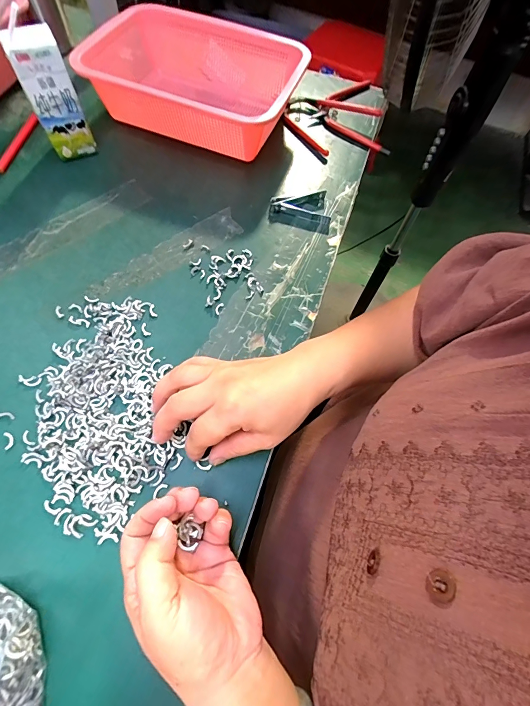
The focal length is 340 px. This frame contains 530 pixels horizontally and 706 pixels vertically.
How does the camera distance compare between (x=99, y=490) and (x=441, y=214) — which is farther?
(x=441, y=214)

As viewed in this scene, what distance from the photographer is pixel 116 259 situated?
1.244 feet

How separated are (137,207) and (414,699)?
1.559 ft

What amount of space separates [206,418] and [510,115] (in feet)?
7.641

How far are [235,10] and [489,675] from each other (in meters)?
2.252

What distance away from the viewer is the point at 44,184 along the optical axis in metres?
0.418

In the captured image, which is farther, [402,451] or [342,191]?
[342,191]

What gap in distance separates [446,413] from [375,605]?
0.361 feet

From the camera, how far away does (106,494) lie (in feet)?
0.898

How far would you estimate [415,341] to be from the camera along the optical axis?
29.9 cm

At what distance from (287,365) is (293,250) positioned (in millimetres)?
182

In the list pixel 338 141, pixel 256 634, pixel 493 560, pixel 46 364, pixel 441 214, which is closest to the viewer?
pixel 493 560

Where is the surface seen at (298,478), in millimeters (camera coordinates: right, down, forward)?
(34, 128, 349)

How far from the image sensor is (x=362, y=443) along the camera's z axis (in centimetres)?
24.3

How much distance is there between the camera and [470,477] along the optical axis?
7.05 inches

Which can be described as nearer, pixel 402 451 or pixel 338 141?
pixel 402 451

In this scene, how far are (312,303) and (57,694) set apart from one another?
0.365 meters

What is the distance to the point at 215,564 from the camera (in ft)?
0.775

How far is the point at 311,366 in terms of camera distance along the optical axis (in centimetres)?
27.1

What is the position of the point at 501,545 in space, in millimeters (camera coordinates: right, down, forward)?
(111, 90, 160)

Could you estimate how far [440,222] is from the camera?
143.8 cm

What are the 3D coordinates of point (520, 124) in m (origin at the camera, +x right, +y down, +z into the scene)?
(1.376, -1.232, 1.843)

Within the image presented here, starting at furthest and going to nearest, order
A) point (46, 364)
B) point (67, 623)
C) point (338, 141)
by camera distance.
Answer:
point (338, 141)
point (46, 364)
point (67, 623)
